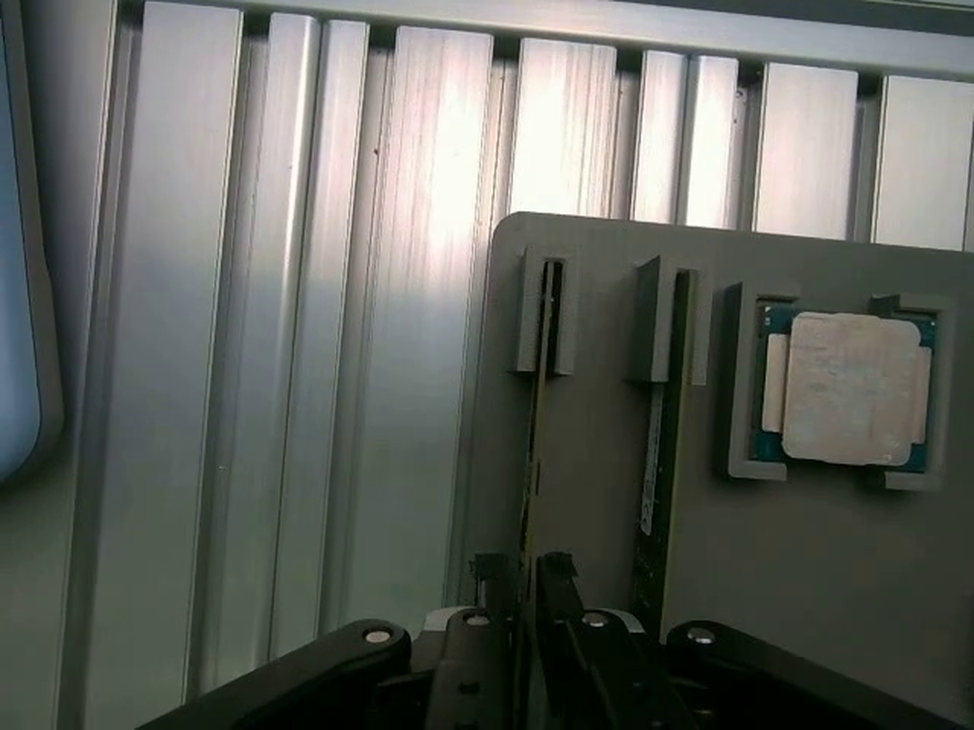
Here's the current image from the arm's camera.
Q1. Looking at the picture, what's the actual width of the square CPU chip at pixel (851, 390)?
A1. 4.9 centimeters.

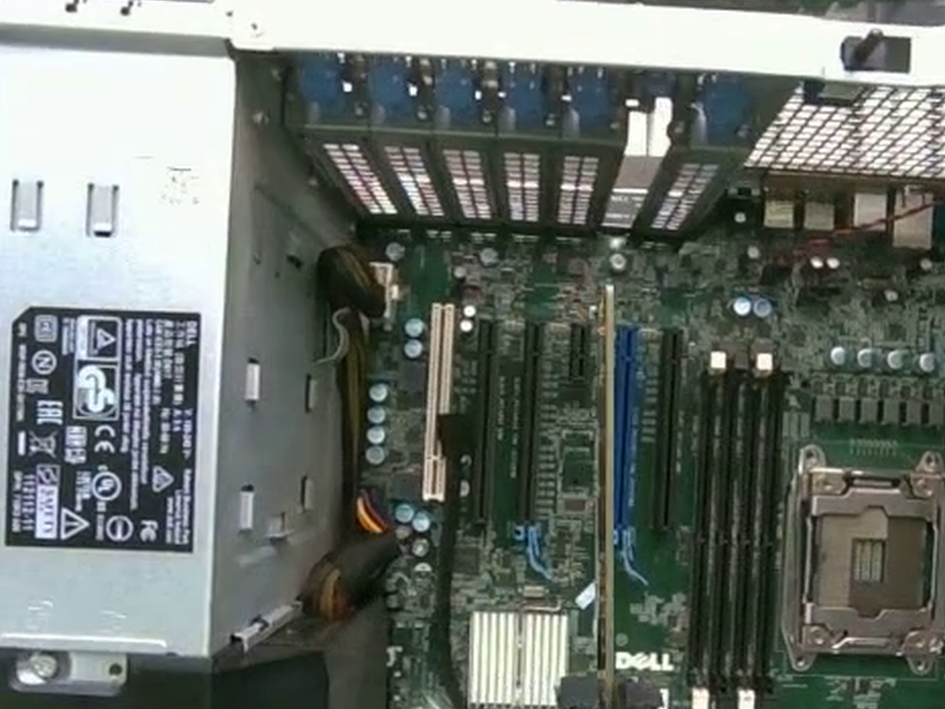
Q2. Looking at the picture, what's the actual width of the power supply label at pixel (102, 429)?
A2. 5.0 centimeters.

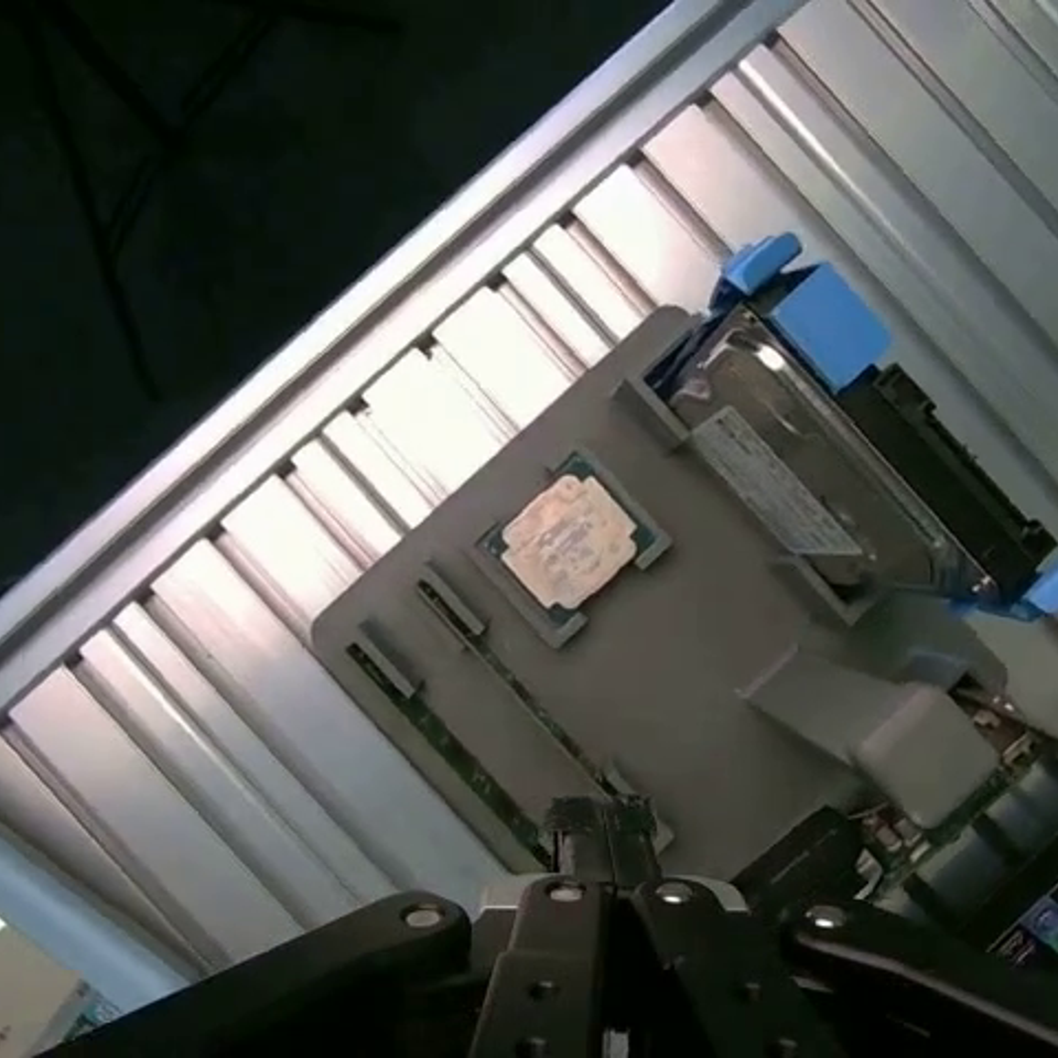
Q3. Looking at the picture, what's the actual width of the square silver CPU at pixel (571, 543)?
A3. 4.9 centimeters.

